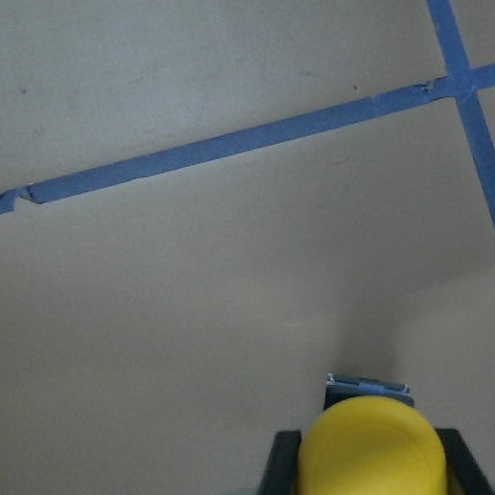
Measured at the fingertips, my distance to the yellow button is 21 millimetres.
